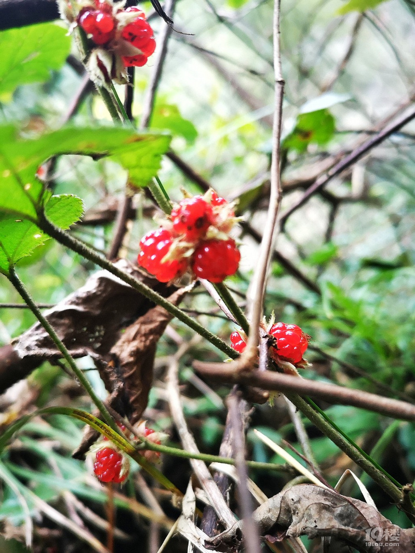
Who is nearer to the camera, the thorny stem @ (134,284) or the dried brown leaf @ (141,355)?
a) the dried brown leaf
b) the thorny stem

b)

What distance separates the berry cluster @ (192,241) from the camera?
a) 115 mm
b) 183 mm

a)

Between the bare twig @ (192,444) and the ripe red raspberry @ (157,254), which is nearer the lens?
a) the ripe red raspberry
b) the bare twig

a)

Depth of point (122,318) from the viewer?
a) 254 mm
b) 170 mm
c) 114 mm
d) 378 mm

b)

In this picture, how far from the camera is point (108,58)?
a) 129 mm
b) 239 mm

a)

